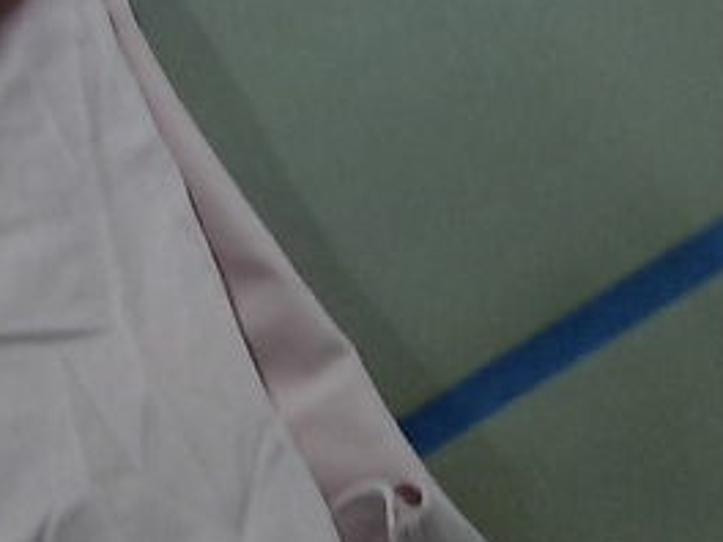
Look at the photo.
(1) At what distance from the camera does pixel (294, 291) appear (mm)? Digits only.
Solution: 251
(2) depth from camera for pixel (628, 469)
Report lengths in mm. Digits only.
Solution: 246
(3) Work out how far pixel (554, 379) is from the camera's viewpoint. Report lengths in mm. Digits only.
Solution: 249
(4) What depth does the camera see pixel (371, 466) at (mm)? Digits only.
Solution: 245
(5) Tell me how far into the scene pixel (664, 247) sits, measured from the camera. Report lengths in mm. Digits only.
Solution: 249
